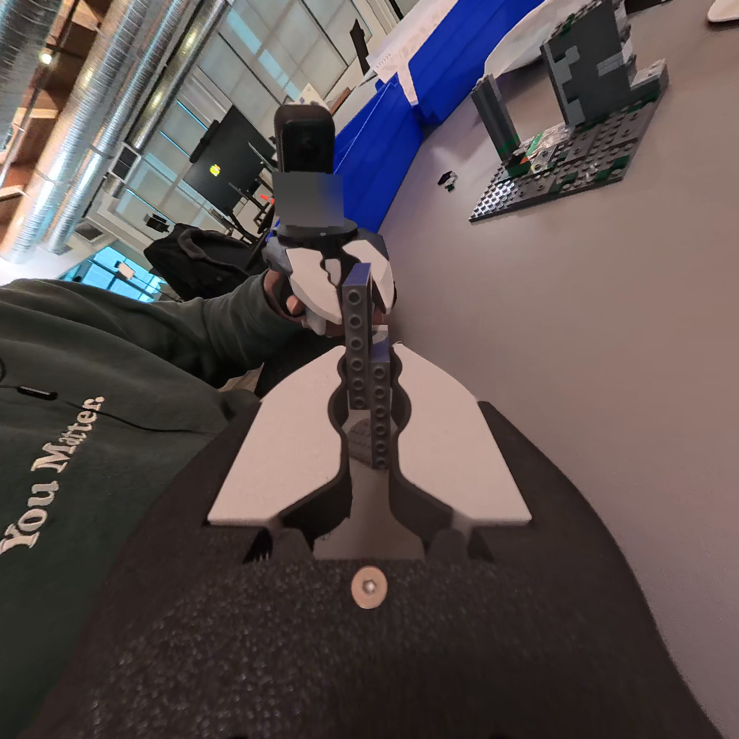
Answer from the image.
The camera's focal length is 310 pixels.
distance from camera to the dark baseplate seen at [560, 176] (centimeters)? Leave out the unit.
25.1
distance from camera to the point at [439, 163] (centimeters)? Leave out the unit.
46.1
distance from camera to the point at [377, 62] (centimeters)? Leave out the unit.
62.1
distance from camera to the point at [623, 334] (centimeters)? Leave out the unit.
16.2
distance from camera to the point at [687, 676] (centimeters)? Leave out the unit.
9.7
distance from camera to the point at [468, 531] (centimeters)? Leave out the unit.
6.2
